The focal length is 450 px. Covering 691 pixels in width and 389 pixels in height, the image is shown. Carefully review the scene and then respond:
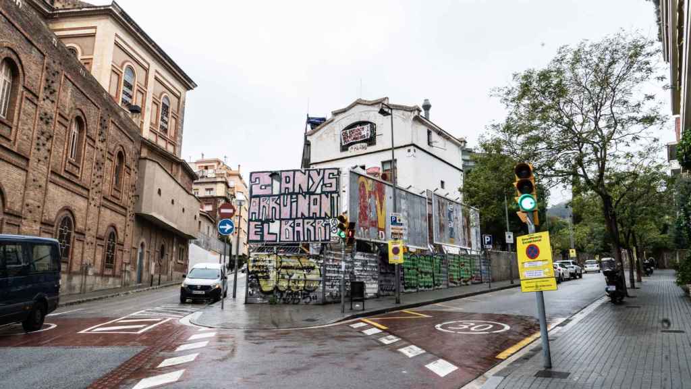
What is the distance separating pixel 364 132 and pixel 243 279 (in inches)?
735

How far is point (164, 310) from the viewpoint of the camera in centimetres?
1592

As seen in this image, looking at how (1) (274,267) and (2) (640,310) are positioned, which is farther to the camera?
(1) (274,267)

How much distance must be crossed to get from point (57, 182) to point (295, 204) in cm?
1239

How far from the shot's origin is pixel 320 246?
62.4 ft

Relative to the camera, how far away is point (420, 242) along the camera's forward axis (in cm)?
2602

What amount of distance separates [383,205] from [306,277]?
649 cm

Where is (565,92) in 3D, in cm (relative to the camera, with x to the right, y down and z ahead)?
(891, -415, 1812)

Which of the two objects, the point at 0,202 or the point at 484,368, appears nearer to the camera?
the point at 484,368

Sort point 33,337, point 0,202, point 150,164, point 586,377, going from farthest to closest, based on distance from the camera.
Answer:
point 150,164
point 0,202
point 33,337
point 586,377

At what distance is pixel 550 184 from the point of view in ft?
63.8

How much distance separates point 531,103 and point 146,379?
17.5 metres

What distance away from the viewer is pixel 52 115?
21516 millimetres

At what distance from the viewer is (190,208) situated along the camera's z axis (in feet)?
148

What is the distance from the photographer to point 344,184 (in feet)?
65.0

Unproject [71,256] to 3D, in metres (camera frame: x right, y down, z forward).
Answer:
(-14.44, 3.26, 23.58)

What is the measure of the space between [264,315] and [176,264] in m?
32.3

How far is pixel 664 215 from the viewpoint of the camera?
27844mm

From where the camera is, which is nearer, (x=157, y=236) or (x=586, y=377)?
(x=586, y=377)

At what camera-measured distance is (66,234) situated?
2319 centimetres

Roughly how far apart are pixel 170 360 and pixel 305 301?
10705mm

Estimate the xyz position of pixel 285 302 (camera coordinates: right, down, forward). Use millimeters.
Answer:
(-2443, 4354, 18078)

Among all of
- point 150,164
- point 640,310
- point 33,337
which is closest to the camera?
point 33,337
